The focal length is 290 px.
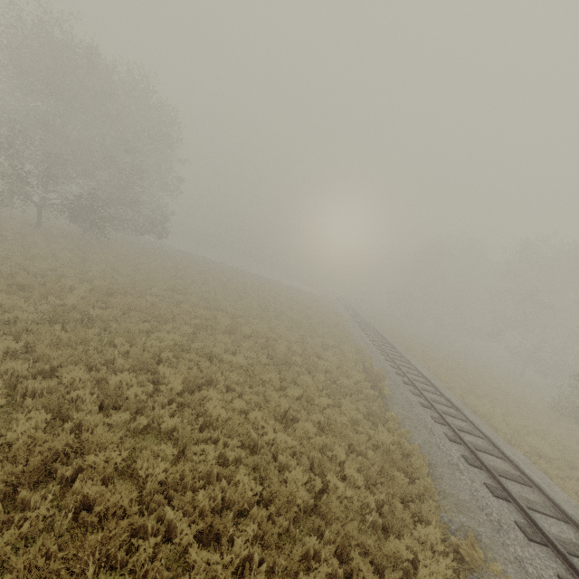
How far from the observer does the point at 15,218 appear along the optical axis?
24000mm

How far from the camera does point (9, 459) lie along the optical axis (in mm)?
4789

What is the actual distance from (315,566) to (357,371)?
37.8ft

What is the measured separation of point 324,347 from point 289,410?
8.89 m

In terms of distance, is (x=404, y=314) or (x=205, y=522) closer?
(x=205, y=522)

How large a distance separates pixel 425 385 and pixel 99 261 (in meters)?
22.6

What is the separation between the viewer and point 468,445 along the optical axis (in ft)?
32.0

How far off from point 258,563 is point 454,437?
8615 mm

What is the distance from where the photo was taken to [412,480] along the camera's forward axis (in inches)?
316

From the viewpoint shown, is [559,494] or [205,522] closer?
[205,522]

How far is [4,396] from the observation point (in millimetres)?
5930

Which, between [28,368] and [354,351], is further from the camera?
[354,351]

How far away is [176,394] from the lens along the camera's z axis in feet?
26.1

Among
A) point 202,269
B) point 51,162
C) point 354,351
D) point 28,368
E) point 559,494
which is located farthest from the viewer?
point 202,269

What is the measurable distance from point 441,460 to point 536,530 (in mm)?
2469

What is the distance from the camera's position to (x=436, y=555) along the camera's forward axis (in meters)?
5.60

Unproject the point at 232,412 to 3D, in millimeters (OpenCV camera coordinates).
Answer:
(-1595, 3457, 8164)

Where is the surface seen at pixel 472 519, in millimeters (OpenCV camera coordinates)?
(4276, 5375, 6758)

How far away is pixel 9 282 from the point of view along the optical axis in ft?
37.1

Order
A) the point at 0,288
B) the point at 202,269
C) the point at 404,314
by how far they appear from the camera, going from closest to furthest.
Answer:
the point at 0,288 < the point at 202,269 < the point at 404,314

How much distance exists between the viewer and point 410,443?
9.58 metres

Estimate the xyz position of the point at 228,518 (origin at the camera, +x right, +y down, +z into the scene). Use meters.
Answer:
(-1.07, 4.01, 5.07)
